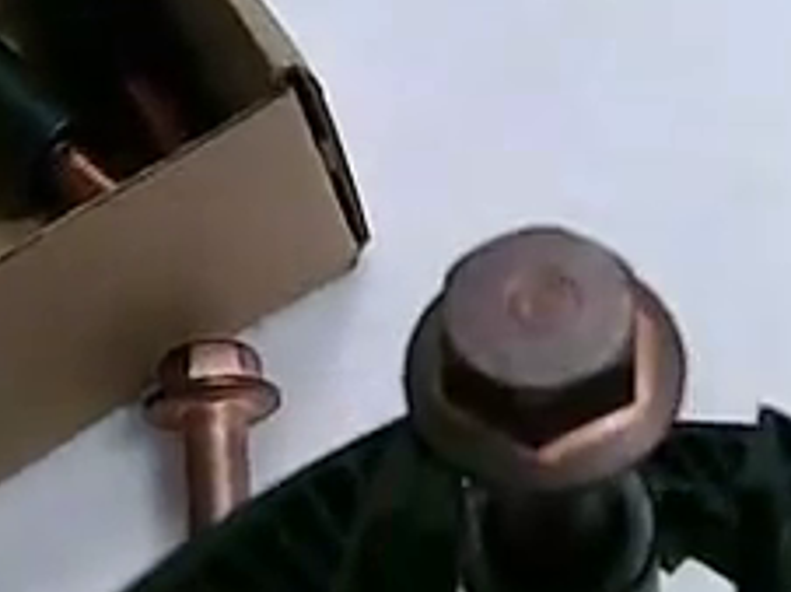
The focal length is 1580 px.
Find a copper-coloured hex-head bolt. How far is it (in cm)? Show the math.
Location: (547, 355)
Edge pixels: (437, 301), (662, 436)
Size in the image = √((662 - 437)² + (436 - 301)²) = 262 px
Real size ≈ 1.9 cm
Depth = focal length · real size / size in the image = 1580 · 1.9 / 262 = 11.5 cm
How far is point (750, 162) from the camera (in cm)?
28.1
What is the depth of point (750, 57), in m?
0.294
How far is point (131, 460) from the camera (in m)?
0.258
